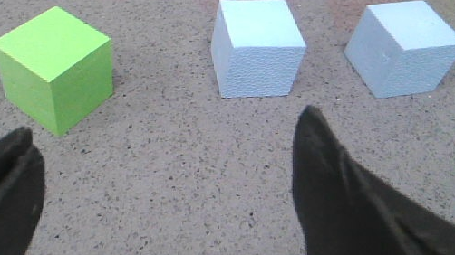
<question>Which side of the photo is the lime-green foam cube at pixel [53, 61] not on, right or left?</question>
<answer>right</answer>
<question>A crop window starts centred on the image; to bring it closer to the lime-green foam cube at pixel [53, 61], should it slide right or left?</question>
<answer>left</answer>
